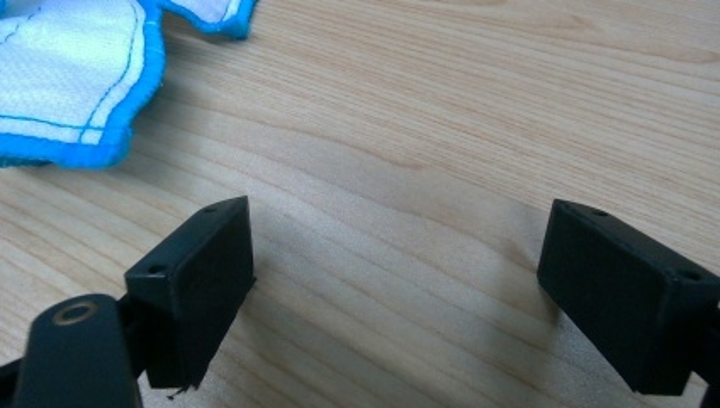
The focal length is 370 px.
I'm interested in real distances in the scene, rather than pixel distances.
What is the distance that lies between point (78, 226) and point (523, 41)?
169mm

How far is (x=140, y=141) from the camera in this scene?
0.405 feet

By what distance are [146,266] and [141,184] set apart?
6.5 cm

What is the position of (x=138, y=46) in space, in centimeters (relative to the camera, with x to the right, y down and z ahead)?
(-7.0, -5.0, 11.6)

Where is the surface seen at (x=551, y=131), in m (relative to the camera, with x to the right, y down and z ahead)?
(0.065, -0.024, 0.125)

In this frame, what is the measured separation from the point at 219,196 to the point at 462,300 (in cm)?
7.8

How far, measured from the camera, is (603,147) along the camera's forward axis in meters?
0.122

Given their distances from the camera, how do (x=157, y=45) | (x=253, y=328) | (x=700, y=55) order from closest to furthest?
(x=253, y=328) → (x=157, y=45) → (x=700, y=55)

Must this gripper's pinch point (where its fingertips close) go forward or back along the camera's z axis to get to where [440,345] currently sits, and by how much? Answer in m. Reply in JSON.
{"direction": "back", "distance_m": 0.019}

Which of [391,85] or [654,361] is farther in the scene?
[391,85]

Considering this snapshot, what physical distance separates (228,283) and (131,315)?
0.063 ft

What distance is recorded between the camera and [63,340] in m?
0.053

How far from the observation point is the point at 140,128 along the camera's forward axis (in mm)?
126

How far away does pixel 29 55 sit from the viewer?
4.22 inches

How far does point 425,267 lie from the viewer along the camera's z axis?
0.103 metres

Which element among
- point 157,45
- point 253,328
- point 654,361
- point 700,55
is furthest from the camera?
point 700,55

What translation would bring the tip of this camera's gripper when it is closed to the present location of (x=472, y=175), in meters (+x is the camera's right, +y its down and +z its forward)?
(0.027, -0.015, 0.004)

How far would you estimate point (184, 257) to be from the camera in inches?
2.54

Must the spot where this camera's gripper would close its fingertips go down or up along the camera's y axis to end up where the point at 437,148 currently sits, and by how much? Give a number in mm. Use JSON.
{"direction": "up", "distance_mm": 25}

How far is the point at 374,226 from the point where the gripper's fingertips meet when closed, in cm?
0.6

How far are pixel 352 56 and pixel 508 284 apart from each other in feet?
0.324

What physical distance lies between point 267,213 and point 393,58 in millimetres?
77

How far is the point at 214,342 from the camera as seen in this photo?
0.074 m

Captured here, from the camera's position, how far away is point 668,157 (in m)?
0.120

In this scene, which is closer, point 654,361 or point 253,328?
point 654,361

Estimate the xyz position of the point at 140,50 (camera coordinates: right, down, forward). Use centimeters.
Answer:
(-6.9, -4.8, 11.6)

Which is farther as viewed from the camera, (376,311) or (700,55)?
(700,55)
